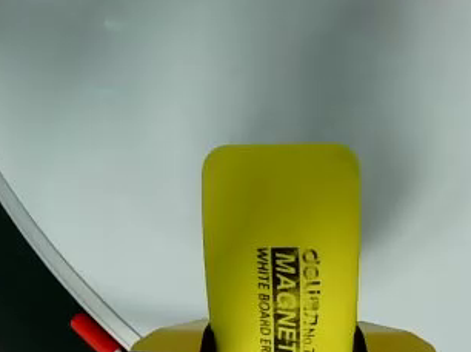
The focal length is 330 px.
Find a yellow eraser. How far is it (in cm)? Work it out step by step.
Position in the image: (280, 202)
Edge pixels: (208, 292), (356, 292)
Size in the image = 356 - 208 = 148 px
Real size ~ 4.3 cm
Depth = focal length * real size / size in the image = 330 * 4.3 / 148 = 9.6 cm
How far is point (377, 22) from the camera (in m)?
0.167
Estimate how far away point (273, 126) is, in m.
0.171
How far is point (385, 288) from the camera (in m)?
0.169
